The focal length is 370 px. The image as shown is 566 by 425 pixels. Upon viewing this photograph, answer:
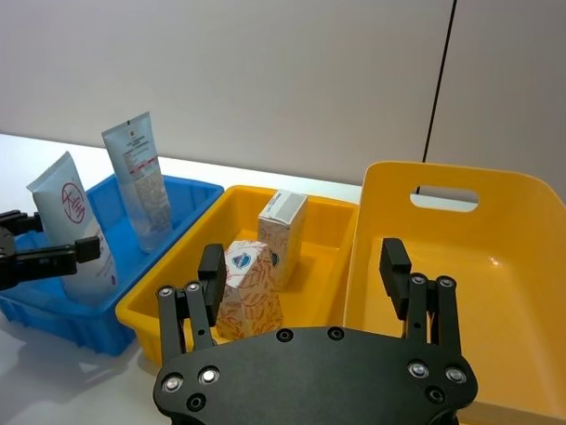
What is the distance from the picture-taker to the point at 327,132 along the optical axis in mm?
567

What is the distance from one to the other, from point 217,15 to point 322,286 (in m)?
0.413

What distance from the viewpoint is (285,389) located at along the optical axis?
10.6 cm

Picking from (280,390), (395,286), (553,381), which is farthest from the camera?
(553,381)

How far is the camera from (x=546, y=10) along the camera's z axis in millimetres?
396

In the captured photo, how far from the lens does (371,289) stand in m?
0.407

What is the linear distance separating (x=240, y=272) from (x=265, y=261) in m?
0.033

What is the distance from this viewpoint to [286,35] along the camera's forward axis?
509mm

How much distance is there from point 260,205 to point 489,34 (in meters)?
0.345

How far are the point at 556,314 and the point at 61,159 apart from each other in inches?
18.07

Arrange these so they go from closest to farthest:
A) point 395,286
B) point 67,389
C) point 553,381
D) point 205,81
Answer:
point 395,286, point 553,381, point 67,389, point 205,81

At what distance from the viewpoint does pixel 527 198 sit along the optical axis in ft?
1.225

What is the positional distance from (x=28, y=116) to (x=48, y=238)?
60.4cm

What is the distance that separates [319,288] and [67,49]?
24.18 inches

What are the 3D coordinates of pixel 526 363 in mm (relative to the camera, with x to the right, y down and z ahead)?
(215, 133, 316)

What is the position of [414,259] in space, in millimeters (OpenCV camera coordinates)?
(160, 57, 438)

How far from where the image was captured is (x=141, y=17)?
57.0 cm

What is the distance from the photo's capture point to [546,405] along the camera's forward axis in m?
0.283

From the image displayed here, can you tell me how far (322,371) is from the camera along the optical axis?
11.0 cm

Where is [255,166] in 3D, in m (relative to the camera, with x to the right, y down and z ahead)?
(-0.050, -0.082, 0.655)

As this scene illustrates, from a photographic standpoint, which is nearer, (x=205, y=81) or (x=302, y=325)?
(x=302, y=325)

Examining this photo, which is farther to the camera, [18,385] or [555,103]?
[555,103]

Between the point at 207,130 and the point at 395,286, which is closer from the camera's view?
the point at 395,286
